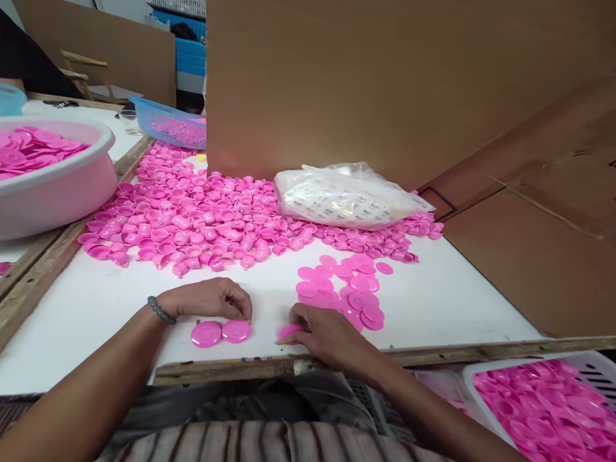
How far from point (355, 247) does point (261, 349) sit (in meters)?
0.331

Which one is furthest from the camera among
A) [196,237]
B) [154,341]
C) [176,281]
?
[196,237]

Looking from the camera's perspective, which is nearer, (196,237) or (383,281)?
(196,237)

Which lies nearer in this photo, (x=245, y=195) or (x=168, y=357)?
(x=168, y=357)

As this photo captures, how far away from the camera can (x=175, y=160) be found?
1.699 ft

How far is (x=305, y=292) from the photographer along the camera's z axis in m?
0.378

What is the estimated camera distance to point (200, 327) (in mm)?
245

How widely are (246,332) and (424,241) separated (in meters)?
0.587

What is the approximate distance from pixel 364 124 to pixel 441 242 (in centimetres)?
48.0

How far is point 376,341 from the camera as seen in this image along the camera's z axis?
0.371 metres

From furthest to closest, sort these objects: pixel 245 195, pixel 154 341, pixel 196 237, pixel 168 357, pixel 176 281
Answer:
pixel 245 195, pixel 196 237, pixel 176 281, pixel 168 357, pixel 154 341

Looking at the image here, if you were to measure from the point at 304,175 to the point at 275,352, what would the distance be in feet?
1.427

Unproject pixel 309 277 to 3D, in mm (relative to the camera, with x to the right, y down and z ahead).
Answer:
(-2, 120, 404)

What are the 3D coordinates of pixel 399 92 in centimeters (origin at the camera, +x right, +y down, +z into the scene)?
(20.3, -43.2, 54.7)

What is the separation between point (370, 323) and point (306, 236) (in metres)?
0.237

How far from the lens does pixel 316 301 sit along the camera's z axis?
37.4cm

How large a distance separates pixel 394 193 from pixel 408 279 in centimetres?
25.2

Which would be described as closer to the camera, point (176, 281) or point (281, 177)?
point (176, 281)

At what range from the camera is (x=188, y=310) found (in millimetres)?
214

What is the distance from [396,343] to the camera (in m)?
0.385

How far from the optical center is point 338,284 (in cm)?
42.1

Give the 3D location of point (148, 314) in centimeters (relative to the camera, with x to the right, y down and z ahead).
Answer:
(-17.9, 12.7, 18.9)

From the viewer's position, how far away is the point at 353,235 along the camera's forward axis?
1.700 ft
